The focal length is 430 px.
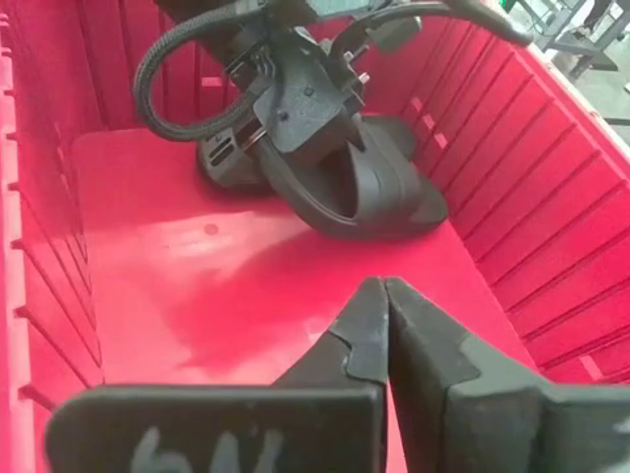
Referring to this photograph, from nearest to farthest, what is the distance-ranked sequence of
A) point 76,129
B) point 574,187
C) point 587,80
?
point 574,187 → point 76,129 → point 587,80

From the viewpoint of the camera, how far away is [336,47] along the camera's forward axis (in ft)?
0.960

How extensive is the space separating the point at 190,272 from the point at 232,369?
100mm

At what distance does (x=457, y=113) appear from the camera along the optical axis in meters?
0.484

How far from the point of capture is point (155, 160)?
1.529 feet

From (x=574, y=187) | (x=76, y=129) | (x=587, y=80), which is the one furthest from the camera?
(x=587, y=80)

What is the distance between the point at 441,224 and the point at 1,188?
1.433ft

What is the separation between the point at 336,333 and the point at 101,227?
0.390 metres

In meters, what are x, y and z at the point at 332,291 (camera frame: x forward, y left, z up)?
(0.437, -0.019, -0.055)

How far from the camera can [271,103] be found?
0.912 feet

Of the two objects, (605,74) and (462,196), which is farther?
(605,74)

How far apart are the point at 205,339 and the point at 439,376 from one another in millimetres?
341

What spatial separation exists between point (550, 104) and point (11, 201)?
41.4 centimetres

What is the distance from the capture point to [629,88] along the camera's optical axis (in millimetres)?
3510

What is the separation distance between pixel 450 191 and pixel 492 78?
5.42 inches

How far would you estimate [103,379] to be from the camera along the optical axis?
1.089 ft

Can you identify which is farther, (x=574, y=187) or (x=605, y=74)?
(x=605, y=74)

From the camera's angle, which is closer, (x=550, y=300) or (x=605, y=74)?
(x=550, y=300)

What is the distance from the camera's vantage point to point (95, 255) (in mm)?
393

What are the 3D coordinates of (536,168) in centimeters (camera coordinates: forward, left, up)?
(40.7, -21.8, 6.6)

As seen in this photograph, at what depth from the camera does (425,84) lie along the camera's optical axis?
0.524 metres

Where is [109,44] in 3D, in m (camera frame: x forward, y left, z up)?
(0.396, 0.187, 0.175)

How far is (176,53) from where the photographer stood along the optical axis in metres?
0.430
